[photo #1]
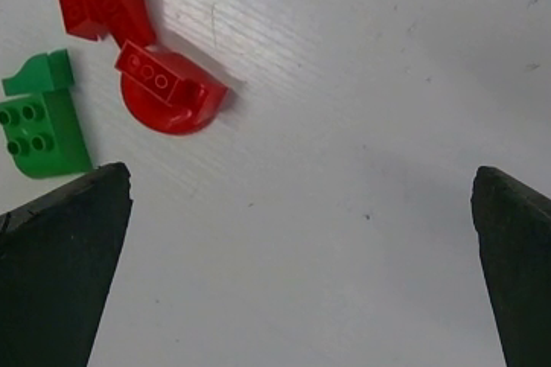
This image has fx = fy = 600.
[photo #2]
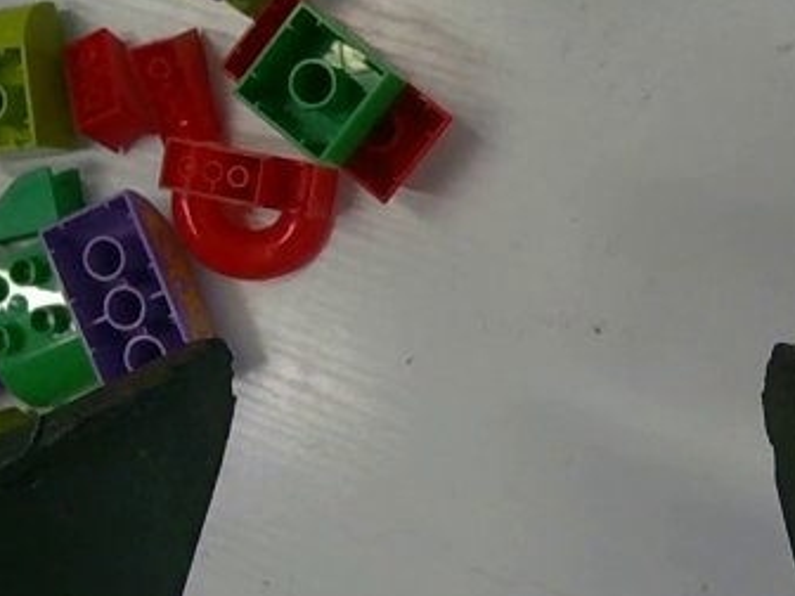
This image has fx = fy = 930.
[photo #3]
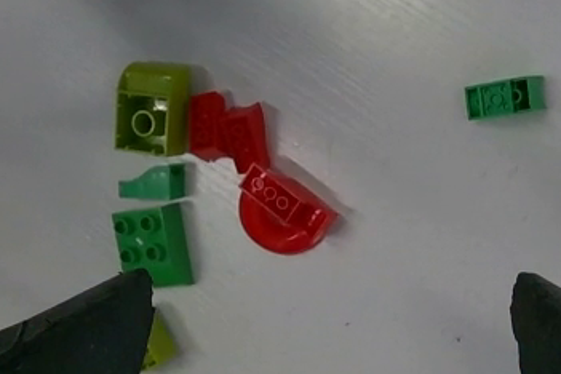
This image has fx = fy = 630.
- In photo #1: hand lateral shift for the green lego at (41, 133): 13.5cm to the left
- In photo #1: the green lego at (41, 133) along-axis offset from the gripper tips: 9.8cm
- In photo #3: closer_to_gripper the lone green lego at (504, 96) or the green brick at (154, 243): the lone green lego
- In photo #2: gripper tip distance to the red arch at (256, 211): 16.3cm
